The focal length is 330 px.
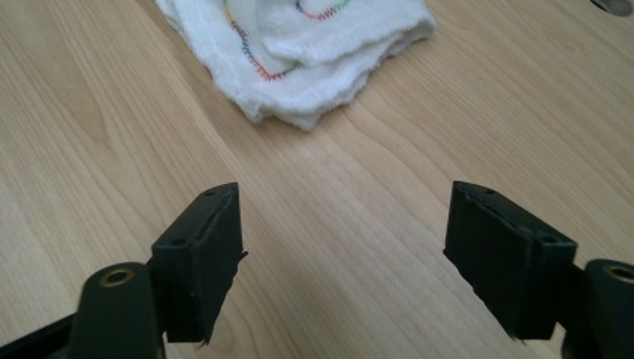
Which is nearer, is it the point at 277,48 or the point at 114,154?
the point at 114,154

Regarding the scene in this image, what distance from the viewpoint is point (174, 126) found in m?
0.157

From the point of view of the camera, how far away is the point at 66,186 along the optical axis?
0.136m

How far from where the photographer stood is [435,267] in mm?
153

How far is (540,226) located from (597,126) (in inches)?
8.06

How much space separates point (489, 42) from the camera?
0.751ft

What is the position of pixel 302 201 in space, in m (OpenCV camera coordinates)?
(-0.006, 0.010, 0.154)

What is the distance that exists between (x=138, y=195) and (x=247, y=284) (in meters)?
0.061

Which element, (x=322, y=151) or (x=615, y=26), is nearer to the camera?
(x=322, y=151)

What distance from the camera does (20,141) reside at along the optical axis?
0.140 m

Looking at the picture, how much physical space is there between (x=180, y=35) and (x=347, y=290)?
6.36 inches

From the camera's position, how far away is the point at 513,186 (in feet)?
0.592

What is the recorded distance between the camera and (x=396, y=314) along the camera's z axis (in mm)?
141

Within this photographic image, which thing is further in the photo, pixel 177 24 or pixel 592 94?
pixel 592 94

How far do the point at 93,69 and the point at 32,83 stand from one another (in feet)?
0.086

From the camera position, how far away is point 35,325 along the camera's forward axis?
4.53 inches

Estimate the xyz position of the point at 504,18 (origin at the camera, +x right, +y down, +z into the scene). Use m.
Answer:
(0.143, -0.122, 0.244)
